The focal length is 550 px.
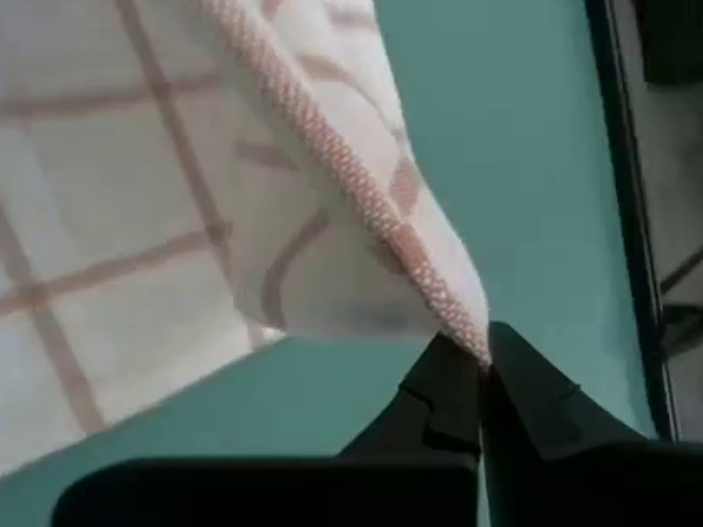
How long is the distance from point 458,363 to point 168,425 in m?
0.161

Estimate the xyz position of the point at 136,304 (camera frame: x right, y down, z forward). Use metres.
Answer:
(-0.075, 0.014, 0.202)

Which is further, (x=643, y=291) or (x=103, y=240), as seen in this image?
(x=643, y=291)

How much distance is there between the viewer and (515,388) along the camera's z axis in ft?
0.240

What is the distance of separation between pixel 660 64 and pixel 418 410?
9.277ft

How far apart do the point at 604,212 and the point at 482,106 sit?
15.1 centimetres

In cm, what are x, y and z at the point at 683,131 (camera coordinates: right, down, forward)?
(165.3, -65.6, 252.6)

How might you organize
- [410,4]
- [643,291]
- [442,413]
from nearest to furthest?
[442,413] < [410,4] < [643,291]

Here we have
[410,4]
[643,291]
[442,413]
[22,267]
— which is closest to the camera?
[442,413]

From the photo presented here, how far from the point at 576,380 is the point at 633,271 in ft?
0.377

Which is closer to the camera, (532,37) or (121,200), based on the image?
(121,200)

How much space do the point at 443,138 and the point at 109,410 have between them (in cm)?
22.1

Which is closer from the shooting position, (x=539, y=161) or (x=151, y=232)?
(x=151, y=232)

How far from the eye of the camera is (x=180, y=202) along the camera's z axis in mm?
209

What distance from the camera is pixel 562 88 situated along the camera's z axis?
385 mm

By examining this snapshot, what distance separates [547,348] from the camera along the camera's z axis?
0.367m

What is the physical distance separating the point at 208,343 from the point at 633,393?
0.379 m

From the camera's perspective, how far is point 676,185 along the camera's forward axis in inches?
96.32

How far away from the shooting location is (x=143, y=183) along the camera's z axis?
202 mm

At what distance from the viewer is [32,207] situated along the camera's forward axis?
184 mm

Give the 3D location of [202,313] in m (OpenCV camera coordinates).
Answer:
(-0.056, 0.019, 0.216)

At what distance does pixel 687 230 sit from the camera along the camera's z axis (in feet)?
8.120

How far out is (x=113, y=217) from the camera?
19.7cm
